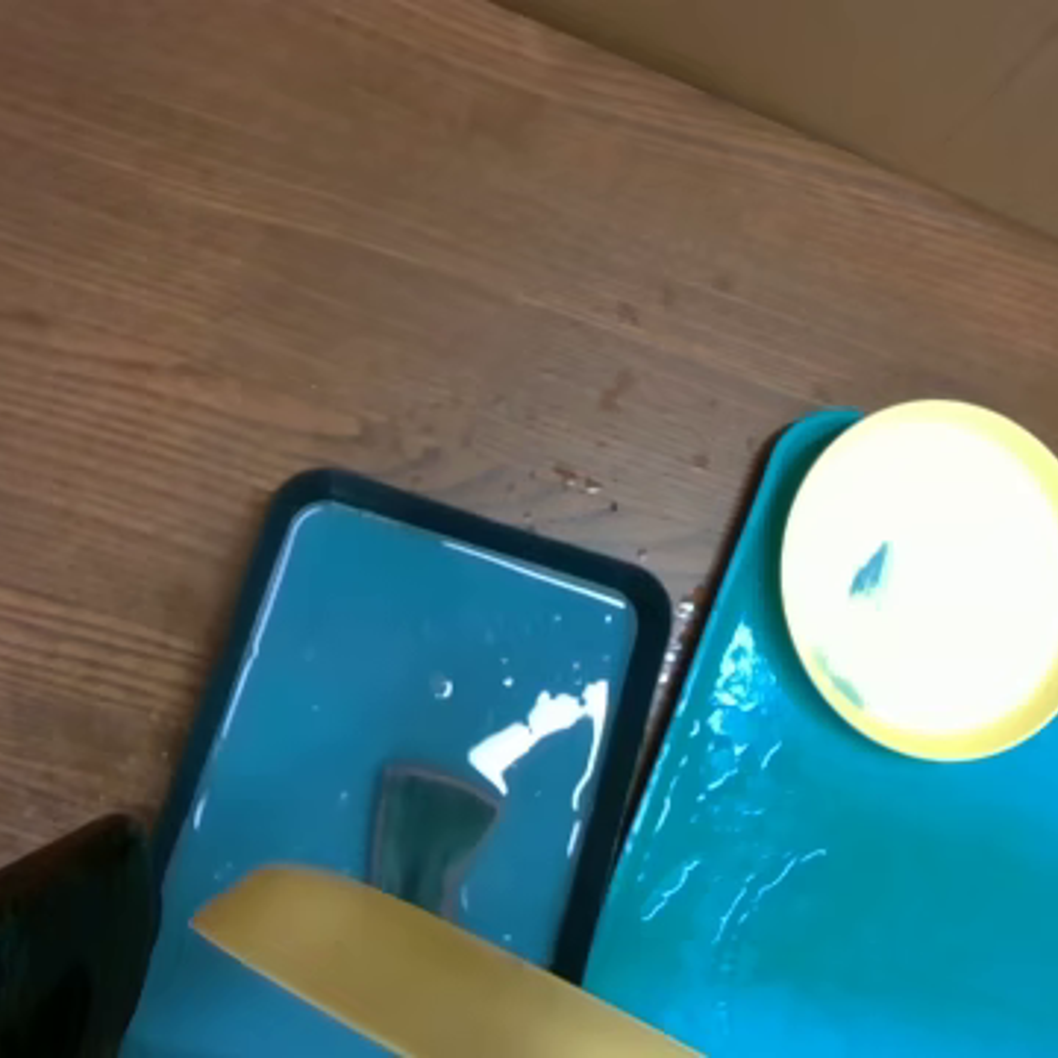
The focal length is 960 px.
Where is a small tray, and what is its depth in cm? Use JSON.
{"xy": [415, 706], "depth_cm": 44.0}
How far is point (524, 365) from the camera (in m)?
0.49
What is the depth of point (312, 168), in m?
0.48
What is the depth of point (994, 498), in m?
0.53
